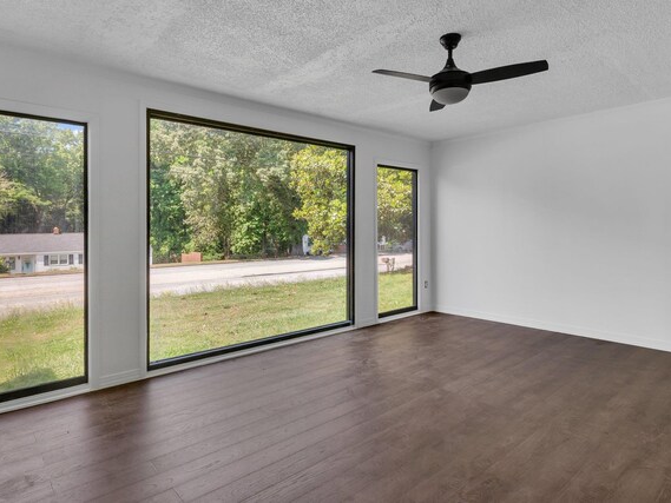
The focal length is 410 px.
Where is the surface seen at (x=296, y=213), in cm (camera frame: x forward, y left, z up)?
(491, 47, 46)

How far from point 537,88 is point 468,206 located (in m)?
2.30

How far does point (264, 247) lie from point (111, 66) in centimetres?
222

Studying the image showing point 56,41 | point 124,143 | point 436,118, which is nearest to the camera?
point 56,41

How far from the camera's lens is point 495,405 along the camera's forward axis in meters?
3.06

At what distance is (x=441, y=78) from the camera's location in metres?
2.88

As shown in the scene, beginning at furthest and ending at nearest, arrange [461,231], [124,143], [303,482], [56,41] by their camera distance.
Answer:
[461,231] > [124,143] > [56,41] > [303,482]

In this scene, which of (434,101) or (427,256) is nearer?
(434,101)

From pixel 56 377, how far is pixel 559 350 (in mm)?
4825

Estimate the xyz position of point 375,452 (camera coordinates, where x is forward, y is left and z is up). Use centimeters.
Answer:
(242, -24, -120)

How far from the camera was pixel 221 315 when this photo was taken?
170 inches

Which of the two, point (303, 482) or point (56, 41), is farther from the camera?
point (56, 41)

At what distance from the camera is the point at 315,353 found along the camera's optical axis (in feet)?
14.2

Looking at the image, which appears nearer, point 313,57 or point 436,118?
point 313,57

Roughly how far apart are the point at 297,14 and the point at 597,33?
2.09 m

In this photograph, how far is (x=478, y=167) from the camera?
5.93 m

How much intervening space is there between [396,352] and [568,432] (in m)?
1.91

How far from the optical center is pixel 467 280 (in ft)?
20.0

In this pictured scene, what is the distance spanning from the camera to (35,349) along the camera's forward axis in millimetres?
3209

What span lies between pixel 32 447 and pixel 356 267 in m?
3.74

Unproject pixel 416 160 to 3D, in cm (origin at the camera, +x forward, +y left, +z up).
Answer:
(624, -125, 140)

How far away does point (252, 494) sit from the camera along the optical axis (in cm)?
205

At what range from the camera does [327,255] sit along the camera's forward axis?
5230mm
